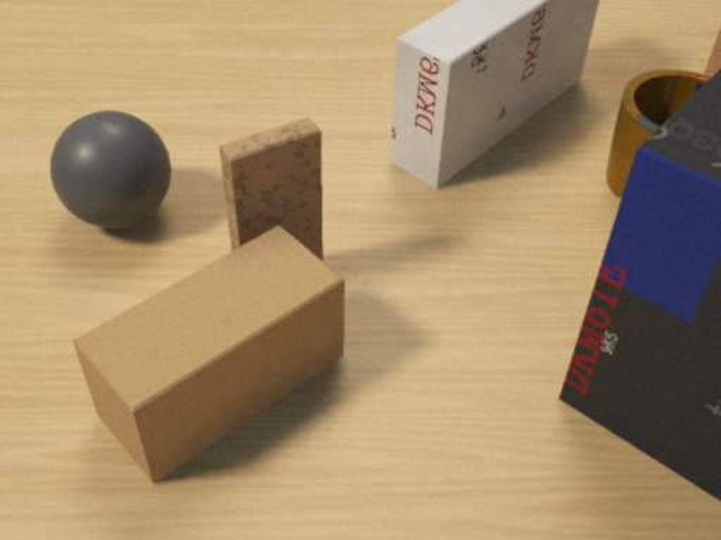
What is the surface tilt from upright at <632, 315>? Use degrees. 0
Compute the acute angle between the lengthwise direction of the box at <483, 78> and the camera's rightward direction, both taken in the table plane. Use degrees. 48
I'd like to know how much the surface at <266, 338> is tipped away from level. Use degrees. 89
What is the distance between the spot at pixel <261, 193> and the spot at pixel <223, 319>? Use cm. 4.7
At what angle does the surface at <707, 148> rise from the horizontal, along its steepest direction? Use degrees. 0
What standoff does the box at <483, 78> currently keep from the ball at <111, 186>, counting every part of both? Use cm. 8.7
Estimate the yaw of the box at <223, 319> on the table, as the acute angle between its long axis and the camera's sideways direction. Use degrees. 41
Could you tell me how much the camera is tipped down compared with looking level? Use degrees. 46
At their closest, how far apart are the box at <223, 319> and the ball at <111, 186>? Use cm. 5.5
